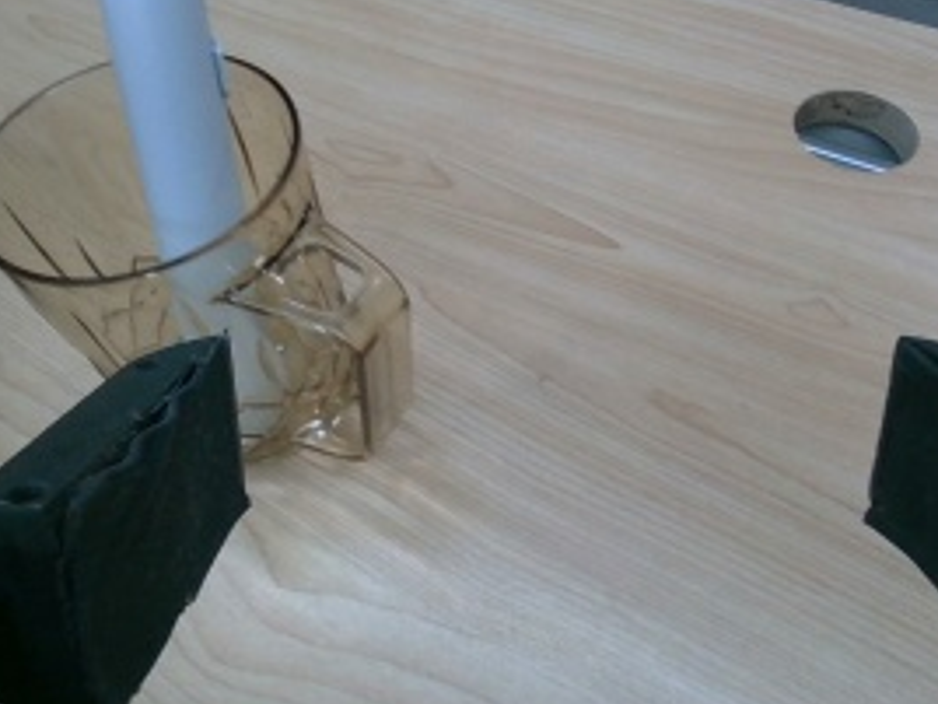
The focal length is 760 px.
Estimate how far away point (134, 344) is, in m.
0.174
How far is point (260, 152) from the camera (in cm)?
21.1
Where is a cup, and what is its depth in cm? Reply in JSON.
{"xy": [306, 299], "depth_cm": 18.5}
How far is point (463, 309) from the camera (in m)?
0.270
